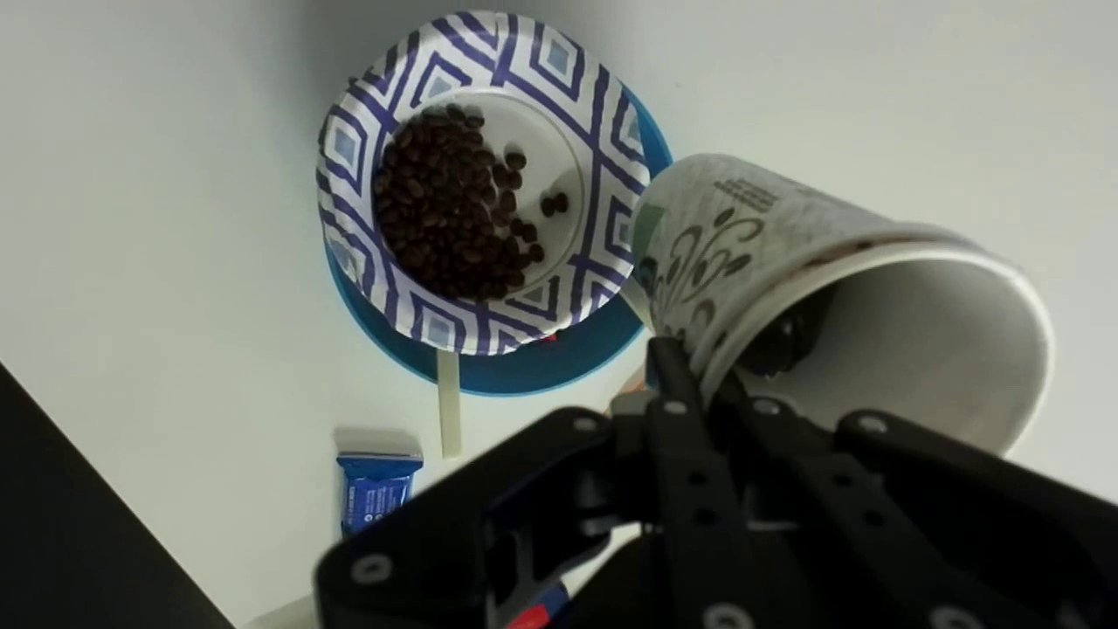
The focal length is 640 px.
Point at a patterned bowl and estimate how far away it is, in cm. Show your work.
Position in the image: (491, 62)
Endpoints: (359, 290), (615, 79)
Span in the image = √((615 - 359)² + (290 - 79)²) = 332 px
True span ≈ 15.1 cm
Distance = focal length · true span / span in the image = 640 · 15.1 / 332 = 29.1 cm
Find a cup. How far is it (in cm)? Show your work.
Position in the image: (933, 348)
Endpoints: (633, 251), (1045, 391)
Span in the image = √((1045 - 633)² + (391 - 251)²) = 435 px
True span ≈ 12.6 cm
Distance = focal length · true span / span in the image = 640 · 12.6 / 435 = 18.5 cm
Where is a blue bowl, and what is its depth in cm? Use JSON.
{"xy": [591, 342], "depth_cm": 35.4}
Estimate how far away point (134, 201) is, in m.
0.348
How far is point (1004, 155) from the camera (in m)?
0.419
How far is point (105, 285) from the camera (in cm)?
35.5
